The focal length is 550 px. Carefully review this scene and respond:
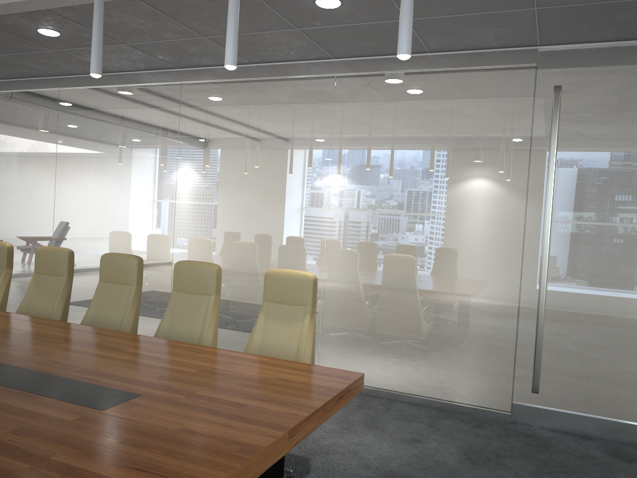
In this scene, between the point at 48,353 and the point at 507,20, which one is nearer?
the point at 48,353

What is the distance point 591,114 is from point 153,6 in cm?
393

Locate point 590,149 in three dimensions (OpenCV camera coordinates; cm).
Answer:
(244, -81, 495)

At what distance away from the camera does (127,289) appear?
15.5 ft

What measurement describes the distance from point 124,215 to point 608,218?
5456 mm

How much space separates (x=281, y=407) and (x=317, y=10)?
3.25 meters

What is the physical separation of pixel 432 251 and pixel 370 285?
0.74m

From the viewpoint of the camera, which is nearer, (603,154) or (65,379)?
(65,379)

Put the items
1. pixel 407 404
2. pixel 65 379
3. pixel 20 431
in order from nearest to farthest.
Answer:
pixel 20 431 < pixel 65 379 < pixel 407 404

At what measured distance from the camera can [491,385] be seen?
208 inches

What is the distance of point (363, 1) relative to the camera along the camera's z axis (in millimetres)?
4258

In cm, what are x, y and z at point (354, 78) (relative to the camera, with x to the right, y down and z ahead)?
(37, -169, 578)

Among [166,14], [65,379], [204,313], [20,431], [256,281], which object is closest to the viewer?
[20,431]

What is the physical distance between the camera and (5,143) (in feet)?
25.7

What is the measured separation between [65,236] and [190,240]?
6.68 feet

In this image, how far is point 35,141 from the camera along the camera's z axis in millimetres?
7607

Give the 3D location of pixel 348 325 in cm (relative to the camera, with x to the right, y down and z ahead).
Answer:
(32, 91, 584)

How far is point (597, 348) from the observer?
195 inches

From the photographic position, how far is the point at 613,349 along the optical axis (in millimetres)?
4898

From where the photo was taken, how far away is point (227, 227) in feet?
21.0

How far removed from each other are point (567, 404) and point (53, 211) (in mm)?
6631

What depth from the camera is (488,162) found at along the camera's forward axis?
5.27 meters
